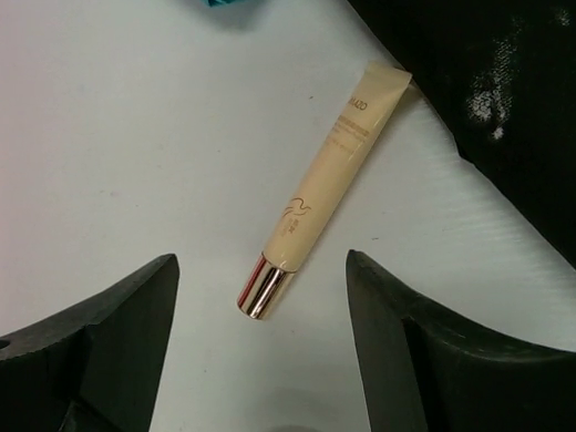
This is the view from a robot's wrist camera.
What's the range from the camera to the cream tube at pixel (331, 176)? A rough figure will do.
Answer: Close to 19 cm.
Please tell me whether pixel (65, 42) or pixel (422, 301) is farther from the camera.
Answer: Pixel (65, 42) is further away.
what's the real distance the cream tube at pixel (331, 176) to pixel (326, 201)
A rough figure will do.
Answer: Best guess: 1 cm.
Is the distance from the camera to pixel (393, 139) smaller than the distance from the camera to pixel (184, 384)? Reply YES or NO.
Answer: YES.
